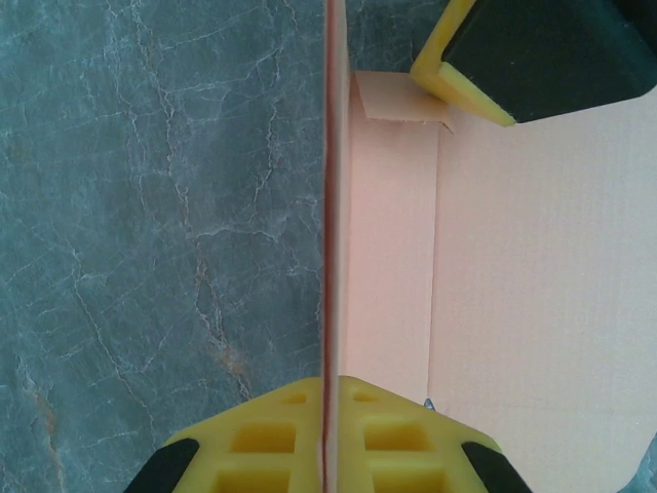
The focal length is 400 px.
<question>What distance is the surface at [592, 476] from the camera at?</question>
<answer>6.9 in</answer>
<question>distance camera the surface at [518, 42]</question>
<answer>4.1 in</answer>
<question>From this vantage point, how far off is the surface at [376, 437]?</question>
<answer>2.8 in</answer>
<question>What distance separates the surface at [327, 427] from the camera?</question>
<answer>2.7 in</answer>
